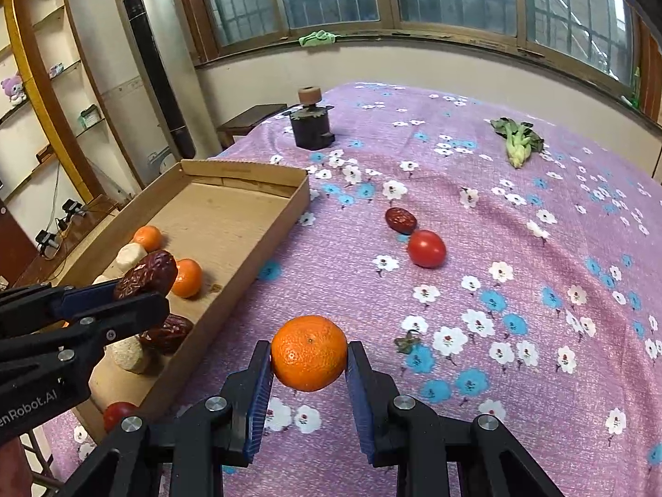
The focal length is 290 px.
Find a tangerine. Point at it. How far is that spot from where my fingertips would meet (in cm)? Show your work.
Where the fingertips would meet: pixel (309, 354), depth ≈ 12.9 cm
Tangerine: pixel (309, 352), depth ≈ 10.6 cm
Forward = object depth - fingertip depth = 10.6 - 12.9 = -2.3 cm
Right of the fingertips ≈ 0.0 cm
Down from the fingertips ≈ -0.7 cm
Distance = √(forward² + right² + down²) = √((-2.3)² + 0.0² + (-0.7)²) = 2.4 cm
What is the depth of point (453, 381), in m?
0.16
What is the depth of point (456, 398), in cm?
15.3
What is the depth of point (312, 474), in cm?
13.9
